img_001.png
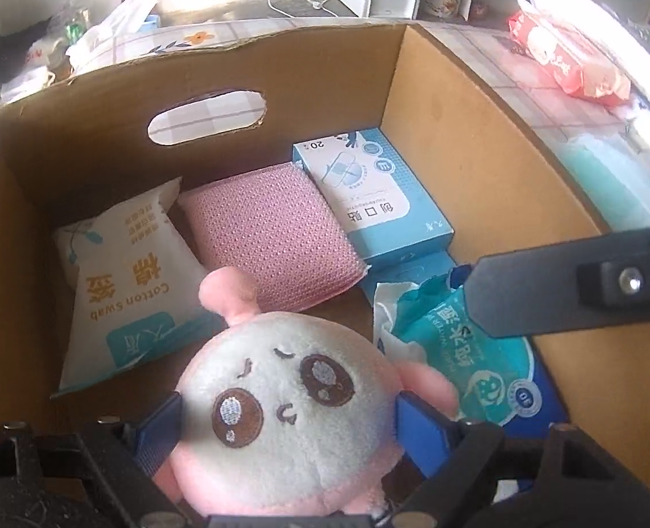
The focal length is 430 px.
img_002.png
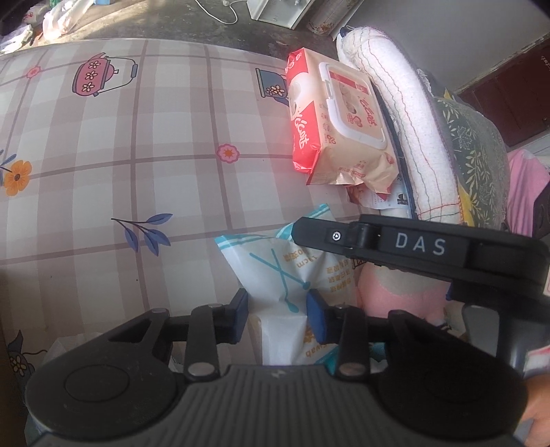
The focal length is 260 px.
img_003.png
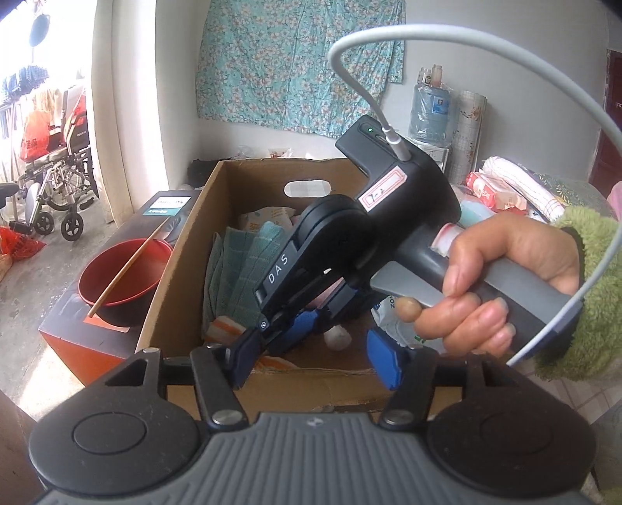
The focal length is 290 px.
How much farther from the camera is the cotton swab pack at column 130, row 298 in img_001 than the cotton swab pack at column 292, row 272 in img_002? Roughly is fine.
3 inches

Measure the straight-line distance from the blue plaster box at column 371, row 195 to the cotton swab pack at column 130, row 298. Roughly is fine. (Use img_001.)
Approximately 6 inches

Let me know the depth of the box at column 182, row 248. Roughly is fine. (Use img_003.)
Approximately 10 inches

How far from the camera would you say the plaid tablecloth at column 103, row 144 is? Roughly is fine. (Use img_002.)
Approximately 7 inches

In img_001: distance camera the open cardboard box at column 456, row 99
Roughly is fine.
Approximately 9 inches

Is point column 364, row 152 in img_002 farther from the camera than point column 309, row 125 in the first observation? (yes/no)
No

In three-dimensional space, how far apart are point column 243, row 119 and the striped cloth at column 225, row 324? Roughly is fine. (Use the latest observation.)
Approximately 73 inches

